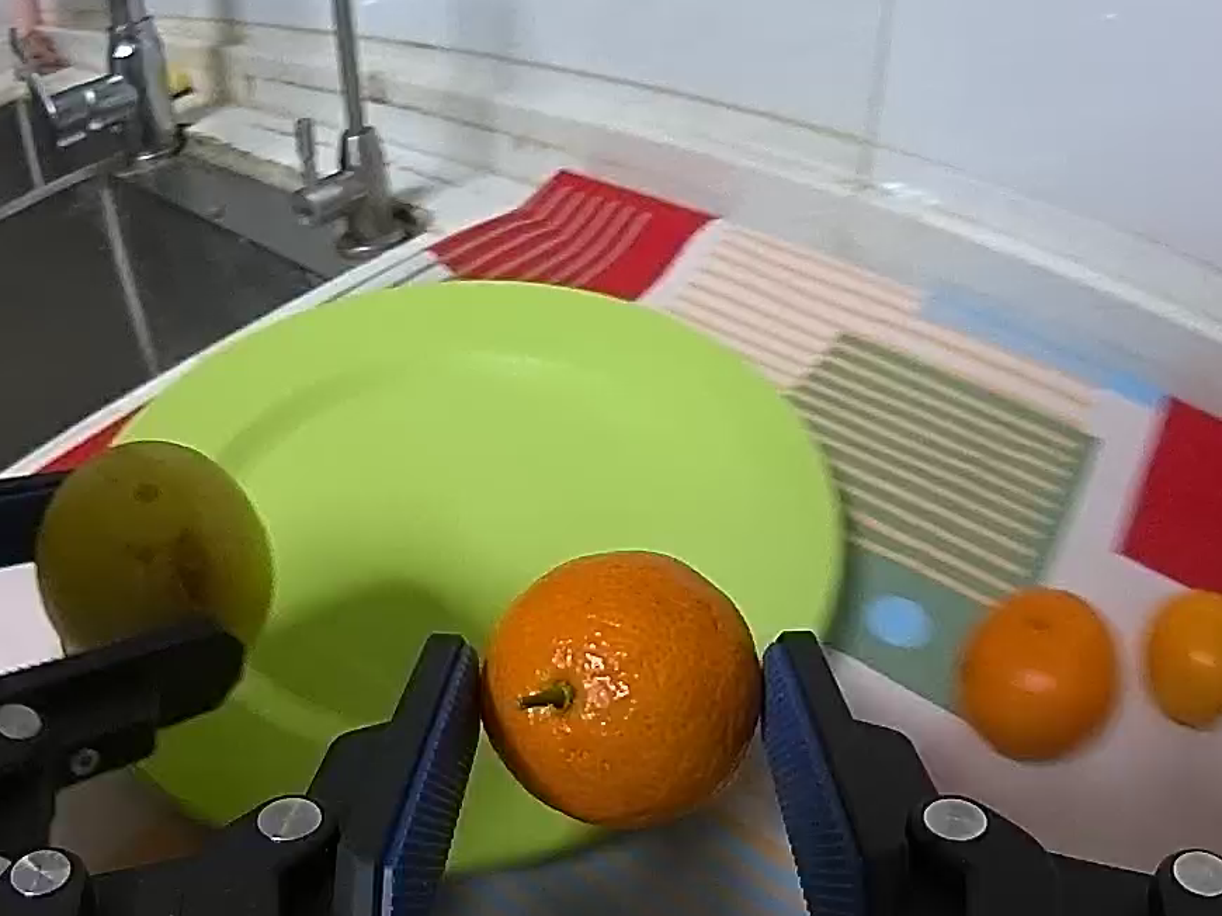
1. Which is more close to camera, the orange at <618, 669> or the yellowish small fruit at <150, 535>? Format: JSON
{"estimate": "orange"}
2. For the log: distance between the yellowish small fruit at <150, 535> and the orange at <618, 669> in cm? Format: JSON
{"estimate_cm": 8.5}
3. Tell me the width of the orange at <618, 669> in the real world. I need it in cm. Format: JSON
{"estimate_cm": 3.7}
